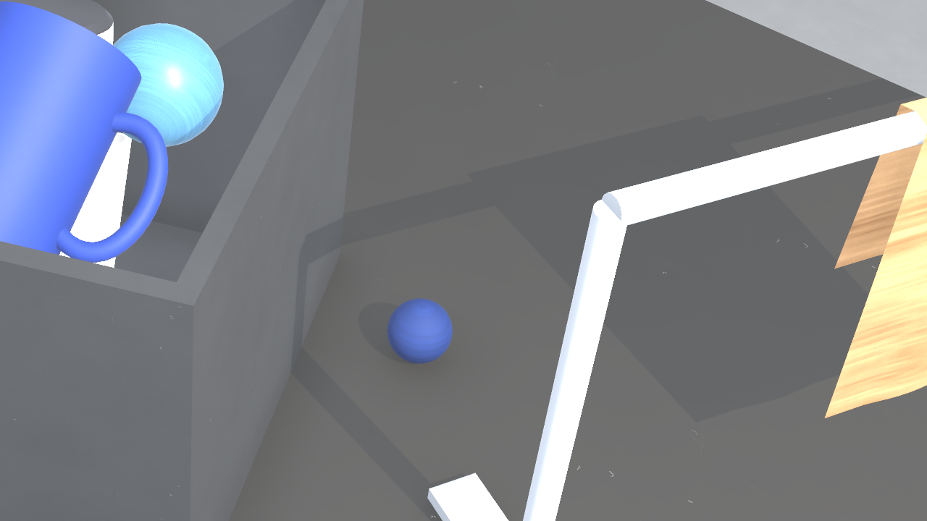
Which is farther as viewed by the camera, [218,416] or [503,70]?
[503,70]

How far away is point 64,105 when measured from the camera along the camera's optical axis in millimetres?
766

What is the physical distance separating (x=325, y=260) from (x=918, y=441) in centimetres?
38.3

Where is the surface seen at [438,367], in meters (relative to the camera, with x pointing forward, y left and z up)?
(1.002, 0.015, -0.066)

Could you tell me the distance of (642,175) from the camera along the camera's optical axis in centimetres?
117.4

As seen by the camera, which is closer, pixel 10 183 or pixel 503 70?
pixel 10 183

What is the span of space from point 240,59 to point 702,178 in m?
0.359

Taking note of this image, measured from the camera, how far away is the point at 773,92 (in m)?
1.276

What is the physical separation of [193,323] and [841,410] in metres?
0.376

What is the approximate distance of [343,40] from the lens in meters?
0.907

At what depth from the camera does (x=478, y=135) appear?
1.186 m

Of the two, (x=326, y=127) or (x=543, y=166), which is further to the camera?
(x=543, y=166)

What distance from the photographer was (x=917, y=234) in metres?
0.816

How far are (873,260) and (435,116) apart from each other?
12.98 inches

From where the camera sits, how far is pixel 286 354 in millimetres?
954

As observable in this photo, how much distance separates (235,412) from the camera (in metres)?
0.843

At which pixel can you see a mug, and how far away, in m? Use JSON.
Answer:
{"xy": [65, 132], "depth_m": 0.767}

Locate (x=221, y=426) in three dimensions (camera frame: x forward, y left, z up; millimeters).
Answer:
(817, 121, -83)
